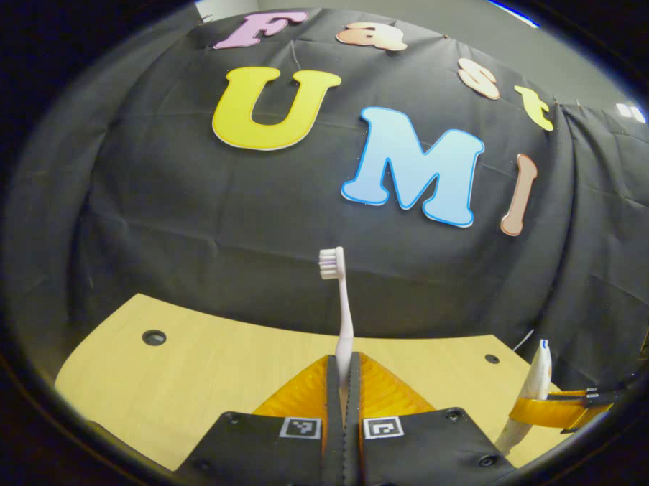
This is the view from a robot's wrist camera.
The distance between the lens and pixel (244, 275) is 58.1 cm.
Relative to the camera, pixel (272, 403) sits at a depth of 8.1 cm.
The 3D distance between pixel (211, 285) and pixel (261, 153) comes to 42.3 cm.
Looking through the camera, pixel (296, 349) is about 48.2 cm away.
